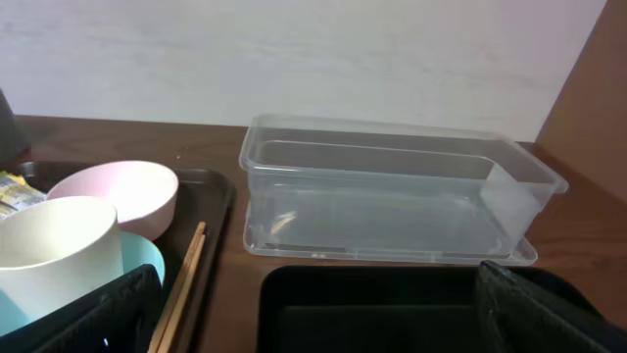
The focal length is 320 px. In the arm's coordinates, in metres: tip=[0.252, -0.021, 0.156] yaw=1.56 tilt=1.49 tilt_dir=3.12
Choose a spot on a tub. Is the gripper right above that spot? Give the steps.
Tub: at (381, 196)
Spot straight below the gripper: below the picture
Gap right in the picture: about 0.074 m
Gap up in the picture: about 0.194 m
Picture right, in the arm's axes = (cos(yaw), sin(yaw)) = (cos(1.56), sin(1.56)) = (0.011, 1.000)
Picture up, in the arm's axes = (-sin(yaw), cos(yaw)) = (-1.000, 0.011)
Move = gap right * picture right + gap up * picture up = 0.074 * (0.011, 1.000) + 0.194 * (-1.000, 0.011) = (-0.193, 0.076) m
Target = tip + move = (0.252, -0.021) + (-0.193, 0.076) = (0.059, 0.055) m
Length of the move = sqrt((-0.193)^2 + 0.076^2) = 0.207 m
Lined up (within 0.02 m)? 0.207 >= 0.02, so no
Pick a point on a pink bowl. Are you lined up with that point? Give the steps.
Pink bowl: at (128, 191)
Spot straight below the gripper: below the picture
Gap right in the picture: about -0.204 m
Gap up in the picture: about 0.244 m
Picture right, in the arm's axes = (cos(yaw), sin(yaw)) = (cos(1.56), sin(1.56)) = (0.011, 1.000)
Picture up, in the arm's axes = (-sin(yaw), cos(yaw)) = (-1.000, 0.011)
Move = gap right * picture right + gap up * picture up = -0.204 * (0.011, 1.000) + 0.244 * (-1.000, 0.011) = (-0.246, -0.201) m
Target = tip + move = (0.252, -0.021) + (-0.246, -0.201) = (0.006, -0.222) m
Length of the move = sqrt((-0.246)^2 + (-0.201)^2) = 0.318 m
Lined up (within 0.02 m)? 0.318 >= 0.02, so no
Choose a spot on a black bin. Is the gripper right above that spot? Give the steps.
Black bin: at (393, 304)
Spot straight below the gripper: below the picture
Gap right in the picture: about 0.084 m
Gap up in the picture: about 0.127 m
Picture right, in the arm's axes = (cos(yaw), sin(yaw)) = (cos(1.56), sin(1.56)) = (0.011, 1.000)
Picture up, in the arm's axes = (-sin(yaw), cos(yaw)) = (-1.000, 0.011)
Move = gap right * picture right + gap up * picture up = 0.084 * (0.011, 1.000) + 0.127 * (-1.000, 0.011) = (-0.126, 0.085) m
Target = tip + move = (0.252, -0.021) + (-0.126, 0.085) = (0.126, 0.064) m
Length of the move = sqrt((-0.126)^2 + 0.085^2) = 0.152 m
Lined up (within 0.02 m)? 0.152 >= 0.02, so no
